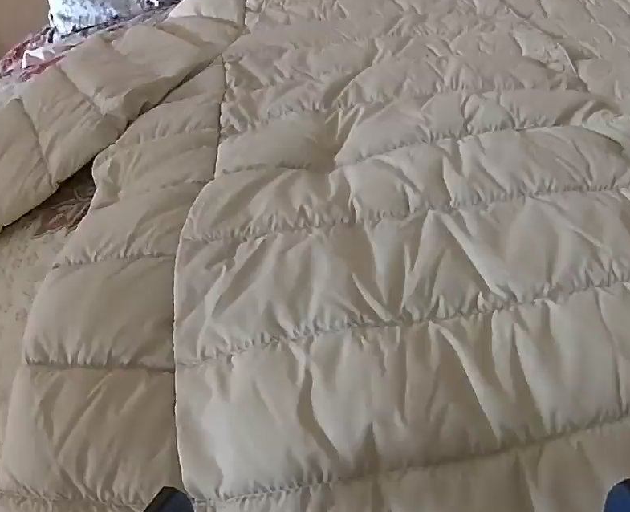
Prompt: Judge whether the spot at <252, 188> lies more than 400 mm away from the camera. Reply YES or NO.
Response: NO.

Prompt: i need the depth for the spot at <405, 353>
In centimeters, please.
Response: 13.4 cm.

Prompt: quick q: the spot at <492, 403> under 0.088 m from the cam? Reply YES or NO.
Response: NO.

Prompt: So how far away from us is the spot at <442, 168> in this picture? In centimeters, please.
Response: 18.5 cm.

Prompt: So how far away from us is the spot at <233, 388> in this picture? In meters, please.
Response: 0.139 m.

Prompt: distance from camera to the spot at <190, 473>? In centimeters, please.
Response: 12.9 cm.

